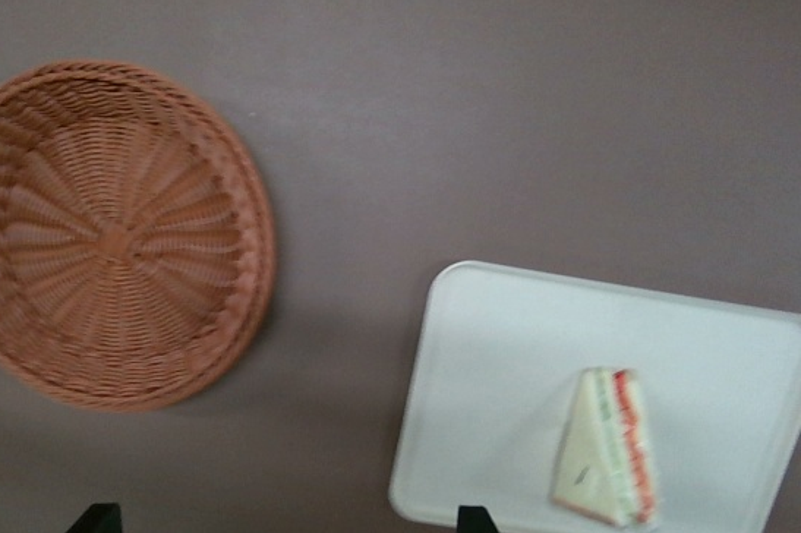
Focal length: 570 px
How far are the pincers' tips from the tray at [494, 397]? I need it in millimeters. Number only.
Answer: 424
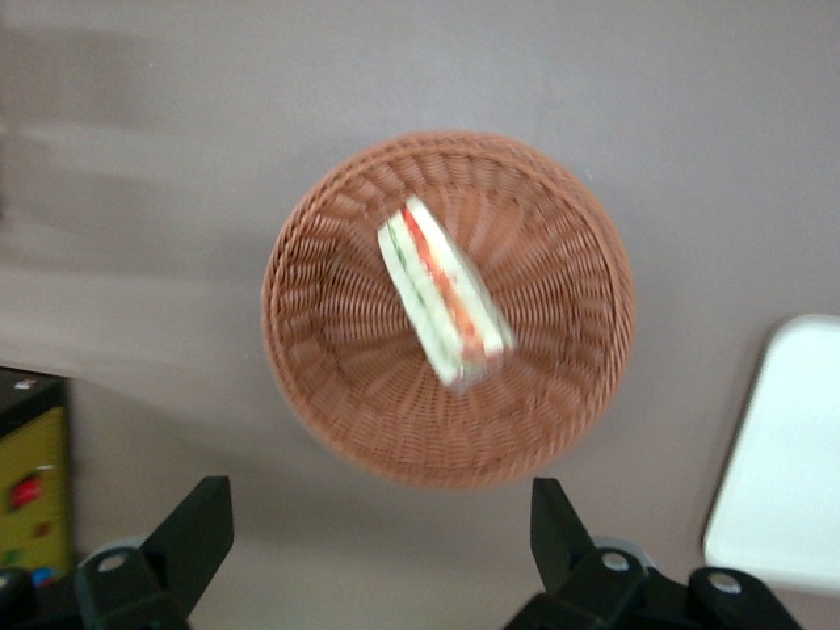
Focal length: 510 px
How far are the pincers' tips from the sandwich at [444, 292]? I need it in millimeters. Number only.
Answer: 198
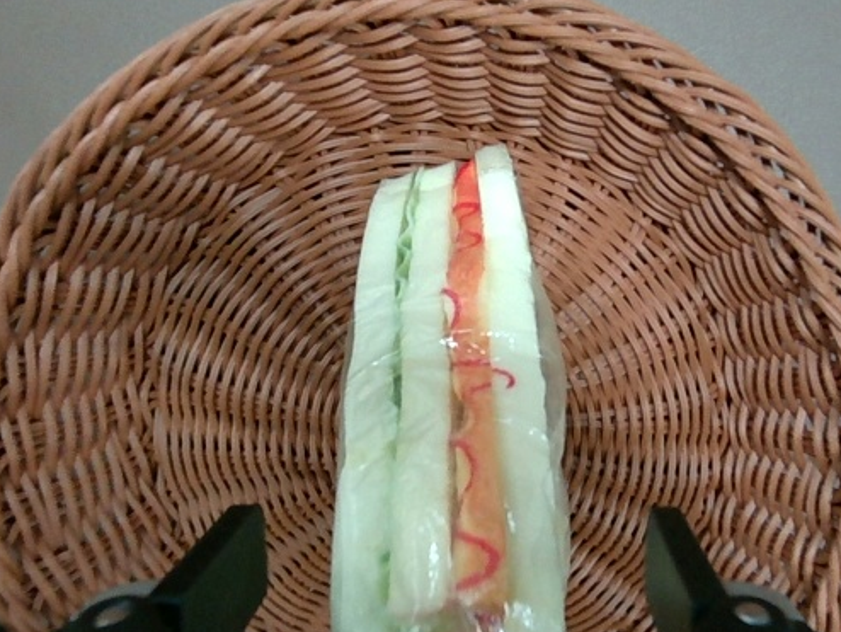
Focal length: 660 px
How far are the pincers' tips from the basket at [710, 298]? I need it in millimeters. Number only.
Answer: 125
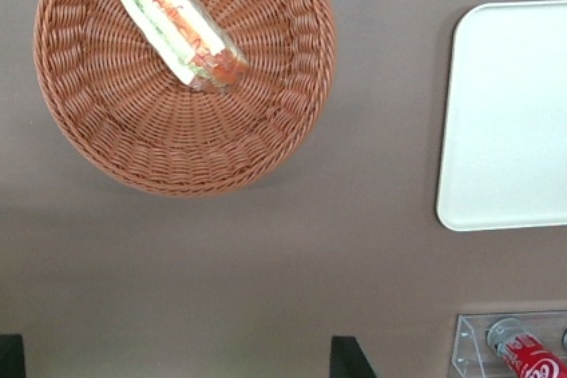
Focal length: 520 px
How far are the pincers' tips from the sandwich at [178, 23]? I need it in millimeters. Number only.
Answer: 338
